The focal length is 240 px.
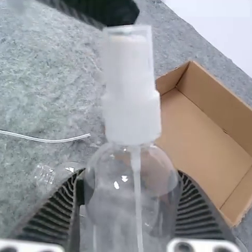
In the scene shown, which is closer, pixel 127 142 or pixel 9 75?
pixel 127 142

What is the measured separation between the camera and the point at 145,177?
11.1cm

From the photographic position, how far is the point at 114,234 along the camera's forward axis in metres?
0.11

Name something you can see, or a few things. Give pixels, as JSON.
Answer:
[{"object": "clear bottle", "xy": [132, 205]}]

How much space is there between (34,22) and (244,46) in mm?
431

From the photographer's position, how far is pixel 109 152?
4.55 inches

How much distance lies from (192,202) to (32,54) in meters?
0.37

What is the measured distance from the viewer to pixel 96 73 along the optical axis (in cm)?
41.5

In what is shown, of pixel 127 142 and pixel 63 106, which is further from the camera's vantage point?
pixel 63 106

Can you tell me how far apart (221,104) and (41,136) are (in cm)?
30.2

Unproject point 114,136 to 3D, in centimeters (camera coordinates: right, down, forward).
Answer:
(-0.5, 0.5, 10.5)

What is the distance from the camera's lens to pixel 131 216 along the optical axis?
0.11 metres

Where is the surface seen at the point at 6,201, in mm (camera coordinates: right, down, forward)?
(-132, 83, 261)

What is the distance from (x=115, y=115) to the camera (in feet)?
0.33

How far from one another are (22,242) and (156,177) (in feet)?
0.20

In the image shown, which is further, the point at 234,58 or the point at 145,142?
the point at 234,58

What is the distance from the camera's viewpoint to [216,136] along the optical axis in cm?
42.6

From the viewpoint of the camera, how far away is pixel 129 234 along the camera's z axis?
0.11 metres
